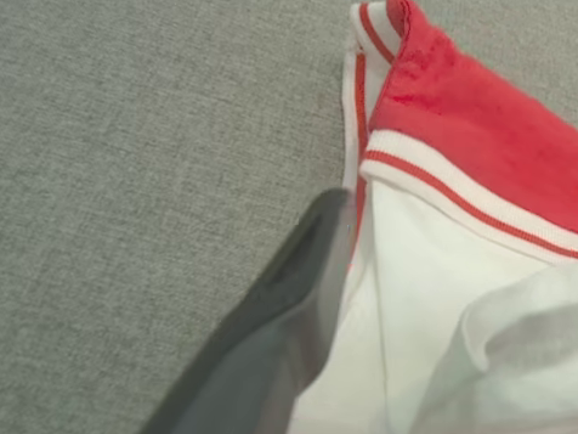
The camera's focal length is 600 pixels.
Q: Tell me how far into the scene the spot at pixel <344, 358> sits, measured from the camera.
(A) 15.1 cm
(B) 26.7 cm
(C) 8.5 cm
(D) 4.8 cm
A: A
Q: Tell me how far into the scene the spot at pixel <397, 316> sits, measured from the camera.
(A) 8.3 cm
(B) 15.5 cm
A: B
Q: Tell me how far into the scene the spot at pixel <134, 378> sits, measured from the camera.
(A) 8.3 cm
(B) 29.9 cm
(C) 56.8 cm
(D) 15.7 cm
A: D
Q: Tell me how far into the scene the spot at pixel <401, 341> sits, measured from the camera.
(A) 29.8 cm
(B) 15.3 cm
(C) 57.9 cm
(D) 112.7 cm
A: B
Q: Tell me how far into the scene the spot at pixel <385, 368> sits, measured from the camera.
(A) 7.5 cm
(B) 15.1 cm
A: B
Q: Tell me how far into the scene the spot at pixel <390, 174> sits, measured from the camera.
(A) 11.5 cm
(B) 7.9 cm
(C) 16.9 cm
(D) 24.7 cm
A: C
